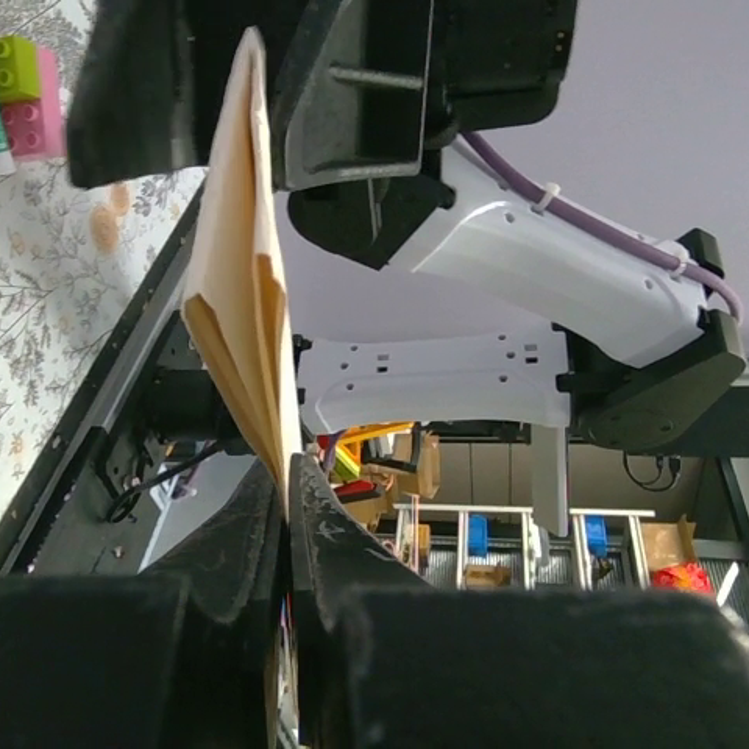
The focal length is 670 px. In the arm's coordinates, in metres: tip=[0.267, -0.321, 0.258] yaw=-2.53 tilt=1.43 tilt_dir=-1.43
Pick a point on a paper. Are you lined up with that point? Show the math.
Paper: at (247, 312)
Spot straight below the gripper: left of the image
Error right in the image ≈ -0.051 m, ignoring height (the point only appears right of the landing spot because of the viewpoint)
Error up in the image ≈ 0.019 m
Image right, in the arm's axes = (cos(yaw), sin(yaw)) = (cos(-2.53), sin(-2.53)) = (-0.819, -0.574)
Image up, in the arm's axes = (-sin(yaw), cos(yaw)) = (0.574, -0.819)
Move = error right × image right + error up × image up = -0.051 × (-0.819, -0.574) + 0.019 × (0.574, -0.819) = (0.053, 0.014) m
Target = tip + move = (0.267, -0.321) + (0.053, 0.014) = (0.320, -0.307) m
Distance to move = √(0.053² + 0.014²) = 0.055 m
Lined up (within 0.02 m)? 0.055 ≥ 0.02, so no
